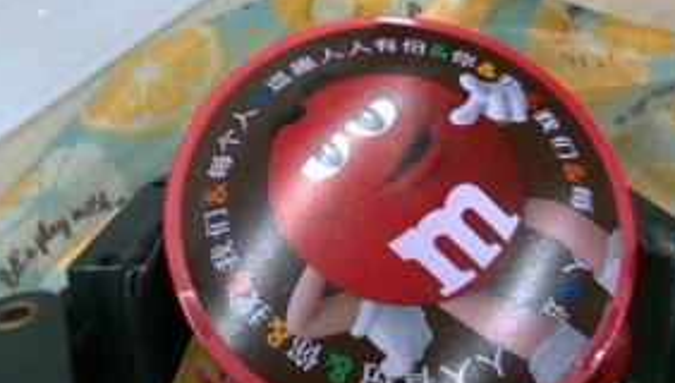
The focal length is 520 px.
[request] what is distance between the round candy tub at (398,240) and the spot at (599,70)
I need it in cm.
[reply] 14.8
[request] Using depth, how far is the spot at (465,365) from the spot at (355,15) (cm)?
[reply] 14.4
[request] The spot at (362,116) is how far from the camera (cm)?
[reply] 8.2
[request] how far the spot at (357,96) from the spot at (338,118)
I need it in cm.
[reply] 0.5
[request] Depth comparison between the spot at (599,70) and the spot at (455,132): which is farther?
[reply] spot at (599,70)
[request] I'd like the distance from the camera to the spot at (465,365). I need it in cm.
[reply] 6.6
